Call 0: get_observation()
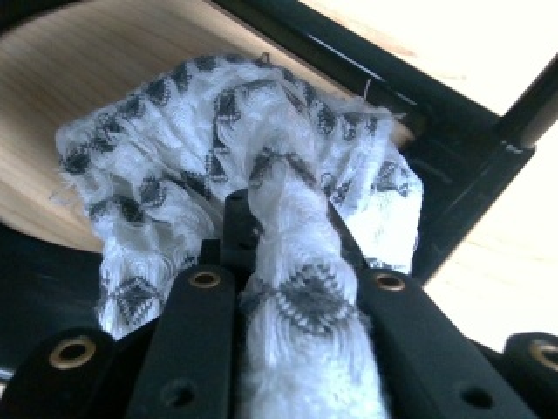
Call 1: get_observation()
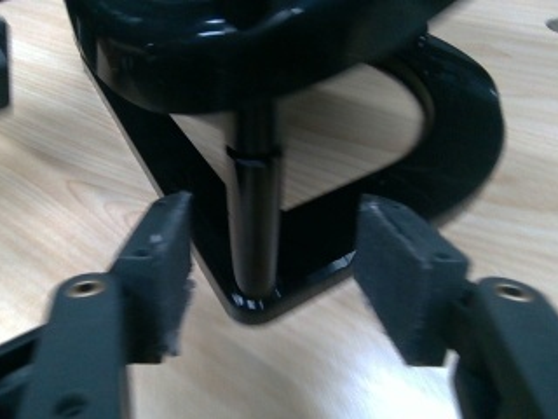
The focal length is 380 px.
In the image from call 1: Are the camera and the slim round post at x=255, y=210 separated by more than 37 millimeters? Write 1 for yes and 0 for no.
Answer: 1
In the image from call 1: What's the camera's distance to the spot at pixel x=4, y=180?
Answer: 197 millimeters
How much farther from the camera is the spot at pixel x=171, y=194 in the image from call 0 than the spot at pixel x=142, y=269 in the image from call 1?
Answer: 33 millimeters
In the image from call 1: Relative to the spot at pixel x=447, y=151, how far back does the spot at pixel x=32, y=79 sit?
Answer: 69 millimeters
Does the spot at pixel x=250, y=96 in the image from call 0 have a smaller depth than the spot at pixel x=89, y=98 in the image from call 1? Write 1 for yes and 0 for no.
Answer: 1
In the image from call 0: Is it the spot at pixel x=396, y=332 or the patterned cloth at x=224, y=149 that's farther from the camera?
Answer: The patterned cloth at x=224, y=149
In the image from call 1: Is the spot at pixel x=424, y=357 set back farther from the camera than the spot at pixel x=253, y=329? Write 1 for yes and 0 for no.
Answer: 0
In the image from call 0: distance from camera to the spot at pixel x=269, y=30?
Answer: 213 millimeters
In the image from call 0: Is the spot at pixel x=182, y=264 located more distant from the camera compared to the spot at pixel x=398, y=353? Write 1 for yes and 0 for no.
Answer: 1
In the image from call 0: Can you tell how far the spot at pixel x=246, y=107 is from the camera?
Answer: 102 millimeters
